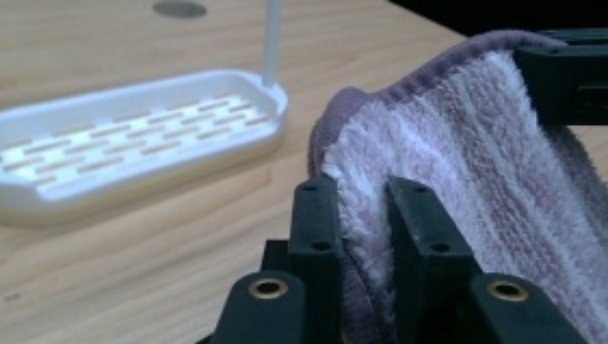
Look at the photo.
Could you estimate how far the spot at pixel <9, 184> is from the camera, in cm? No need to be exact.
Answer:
20 centimetres
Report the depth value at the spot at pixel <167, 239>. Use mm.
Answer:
216 millimetres
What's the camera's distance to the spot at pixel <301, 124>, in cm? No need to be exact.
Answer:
31 centimetres
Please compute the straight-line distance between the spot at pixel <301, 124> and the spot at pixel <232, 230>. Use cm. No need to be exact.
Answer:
11 centimetres
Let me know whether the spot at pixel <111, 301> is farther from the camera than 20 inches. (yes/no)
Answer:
No
